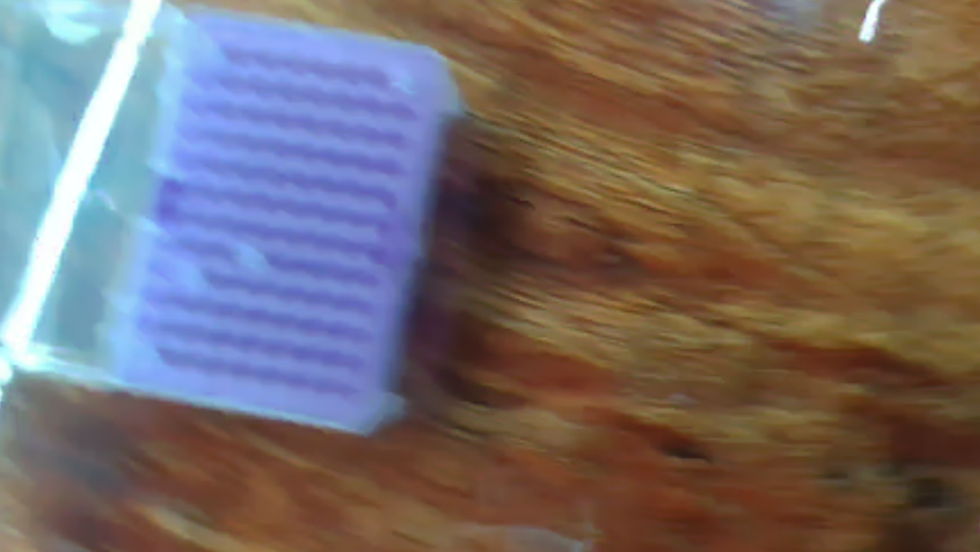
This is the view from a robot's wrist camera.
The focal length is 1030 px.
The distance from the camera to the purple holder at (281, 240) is 322 millimetres.
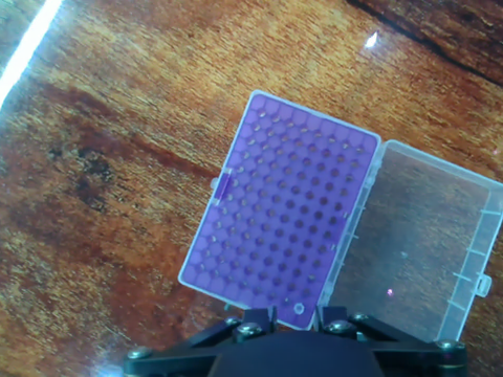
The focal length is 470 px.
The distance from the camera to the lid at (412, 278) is 313 millimetres.
